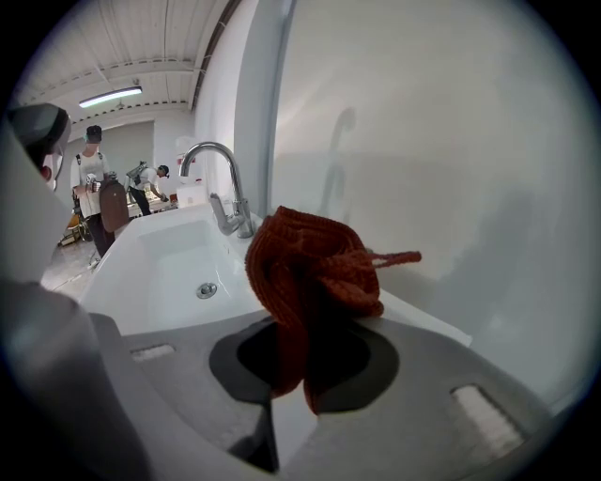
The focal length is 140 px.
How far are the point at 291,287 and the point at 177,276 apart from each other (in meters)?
0.56

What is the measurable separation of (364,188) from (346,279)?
30.3 cm

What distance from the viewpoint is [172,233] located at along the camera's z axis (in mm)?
471

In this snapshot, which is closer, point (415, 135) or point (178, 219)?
point (415, 135)

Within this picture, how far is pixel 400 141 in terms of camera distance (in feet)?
0.76

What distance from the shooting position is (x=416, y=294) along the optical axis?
0.900ft

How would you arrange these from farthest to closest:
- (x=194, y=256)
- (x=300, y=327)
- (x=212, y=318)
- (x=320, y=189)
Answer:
(x=194, y=256) → (x=320, y=189) → (x=212, y=318) → (x=300, y=327)

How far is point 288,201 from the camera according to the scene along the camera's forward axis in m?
0.56

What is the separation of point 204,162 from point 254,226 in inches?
53.22

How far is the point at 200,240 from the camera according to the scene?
0.55m

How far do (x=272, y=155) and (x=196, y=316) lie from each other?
65.4 centimetres

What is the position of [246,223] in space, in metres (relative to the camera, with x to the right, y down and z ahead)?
(-0.157, -0.037, 0.383)

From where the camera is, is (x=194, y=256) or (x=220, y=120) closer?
(x=194, y=256)

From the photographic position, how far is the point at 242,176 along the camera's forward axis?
1.931ft

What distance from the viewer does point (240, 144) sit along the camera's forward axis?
1.712ft

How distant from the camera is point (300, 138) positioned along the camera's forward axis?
436 millimetres

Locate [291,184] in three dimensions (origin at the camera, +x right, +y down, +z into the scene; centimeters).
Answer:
(-4.1, -19.7, 52.3)

